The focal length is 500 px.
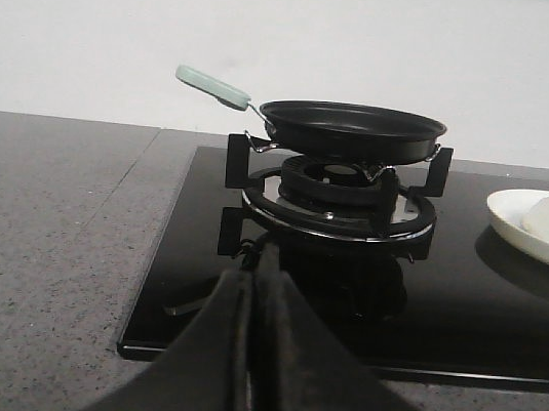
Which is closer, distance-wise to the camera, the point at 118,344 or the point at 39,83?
the point at 118,344

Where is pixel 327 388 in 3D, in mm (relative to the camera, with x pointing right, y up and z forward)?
(7, -26, 72)

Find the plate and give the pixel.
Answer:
[512,215]

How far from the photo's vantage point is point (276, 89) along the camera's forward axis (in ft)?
2.336

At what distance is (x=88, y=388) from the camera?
0.735 ft

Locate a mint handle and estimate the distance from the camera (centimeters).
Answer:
(211, 86), 35.8 centimeters

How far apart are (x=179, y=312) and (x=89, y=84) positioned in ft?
1.689

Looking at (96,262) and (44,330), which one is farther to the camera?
(96,262)

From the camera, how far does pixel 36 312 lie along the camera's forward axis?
0.271 meters

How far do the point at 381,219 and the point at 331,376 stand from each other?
325mm

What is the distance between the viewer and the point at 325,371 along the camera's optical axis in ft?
0.256

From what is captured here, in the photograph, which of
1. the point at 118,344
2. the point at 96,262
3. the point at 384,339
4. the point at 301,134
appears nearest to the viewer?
the point at 118,344

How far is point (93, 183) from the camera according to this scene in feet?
1.537

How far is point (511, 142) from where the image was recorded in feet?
2.497

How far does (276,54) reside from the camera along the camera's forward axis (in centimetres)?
69.3

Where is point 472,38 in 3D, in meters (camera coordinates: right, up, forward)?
(0.272, 0.231, 0.700)

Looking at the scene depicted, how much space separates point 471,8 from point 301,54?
9.29 inches

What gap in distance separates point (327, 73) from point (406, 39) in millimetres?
116

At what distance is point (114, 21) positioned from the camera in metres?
0.664
